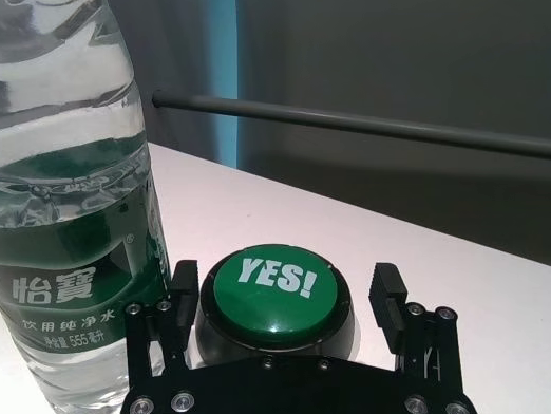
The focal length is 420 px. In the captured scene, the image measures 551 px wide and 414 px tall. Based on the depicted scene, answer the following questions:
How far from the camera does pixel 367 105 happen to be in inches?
30.79

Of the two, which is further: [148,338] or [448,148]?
[448,148]

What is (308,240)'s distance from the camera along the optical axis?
0.990 feet

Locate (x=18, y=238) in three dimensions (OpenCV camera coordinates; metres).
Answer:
(-0.069, 0.008, 0.108)

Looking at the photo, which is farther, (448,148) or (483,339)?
(448,148)

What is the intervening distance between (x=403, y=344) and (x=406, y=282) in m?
0.136

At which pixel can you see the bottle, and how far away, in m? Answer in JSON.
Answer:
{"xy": [39, 219], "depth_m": 0.107}

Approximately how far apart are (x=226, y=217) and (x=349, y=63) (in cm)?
53.2

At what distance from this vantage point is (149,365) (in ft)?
0.403

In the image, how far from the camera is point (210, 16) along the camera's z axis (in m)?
0.820

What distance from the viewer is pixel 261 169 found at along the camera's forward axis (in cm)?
96.0

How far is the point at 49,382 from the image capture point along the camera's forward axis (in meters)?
0.146

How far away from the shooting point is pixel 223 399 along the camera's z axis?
0.101 metres

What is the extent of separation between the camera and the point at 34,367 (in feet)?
0.475

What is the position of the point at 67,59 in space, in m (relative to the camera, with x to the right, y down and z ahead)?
(-0.049, -0.034, 0.096)

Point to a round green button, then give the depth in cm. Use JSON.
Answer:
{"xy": [277, 286], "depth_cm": 20.5}

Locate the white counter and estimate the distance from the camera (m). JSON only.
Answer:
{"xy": [509, 314], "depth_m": 0.245}

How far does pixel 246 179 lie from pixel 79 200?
26.9 centimetres

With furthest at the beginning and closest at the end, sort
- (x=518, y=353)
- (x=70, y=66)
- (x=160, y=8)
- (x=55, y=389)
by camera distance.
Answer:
(x=160, y=8) > (x=518, y=353) > (x=55, y=389) > (x=70, y=66)

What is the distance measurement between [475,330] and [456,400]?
14.9 centimetres
